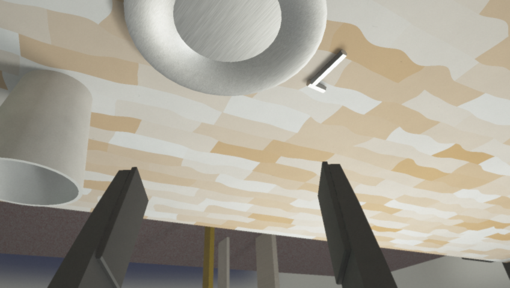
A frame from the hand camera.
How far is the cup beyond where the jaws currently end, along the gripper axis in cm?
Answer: 10.7cm
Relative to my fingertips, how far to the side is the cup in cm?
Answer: Left by 14.3cm
